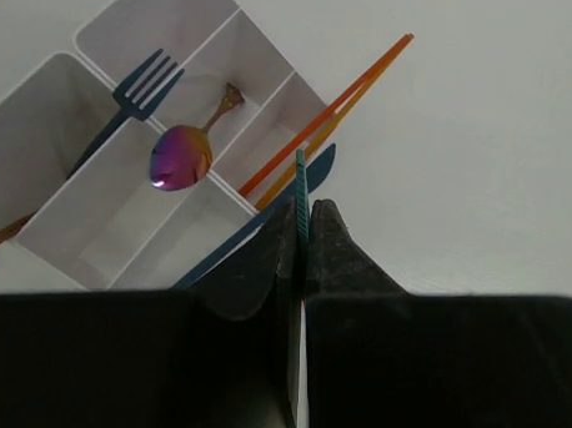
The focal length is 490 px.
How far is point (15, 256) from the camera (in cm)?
34.3
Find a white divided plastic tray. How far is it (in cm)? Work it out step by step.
Position in the image: (1, 149)
Opposite edges: (26, 247), (263, 35)
Size in pixels = sqrt((263 - 26)^2 + (247 - 35)^2) = 318 px
Physical size ≈ 19.0 cm
Distance = focal length * physical size / size in pixels = 490 * 19.0 / 318 = 29.3 cm
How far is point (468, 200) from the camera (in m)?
0.433
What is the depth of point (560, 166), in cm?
46.4
